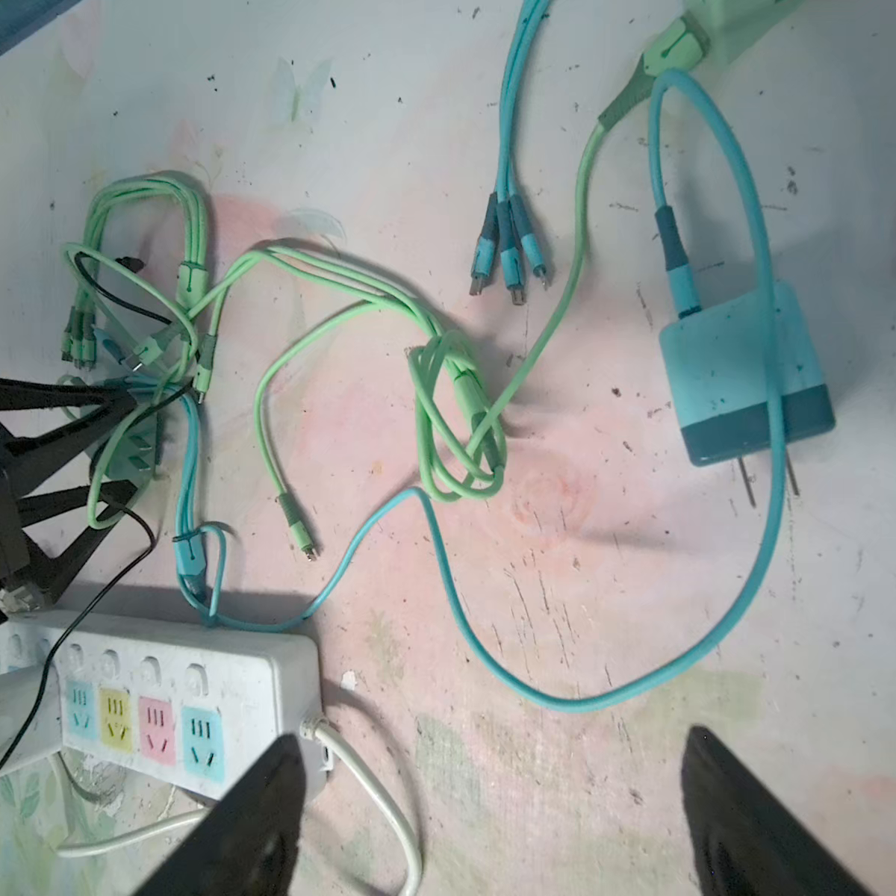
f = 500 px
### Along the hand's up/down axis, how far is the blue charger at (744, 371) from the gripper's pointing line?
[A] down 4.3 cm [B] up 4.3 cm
B

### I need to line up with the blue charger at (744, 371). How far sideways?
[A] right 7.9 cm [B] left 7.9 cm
A

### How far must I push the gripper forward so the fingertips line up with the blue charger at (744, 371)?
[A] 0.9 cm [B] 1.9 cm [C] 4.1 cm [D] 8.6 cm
D

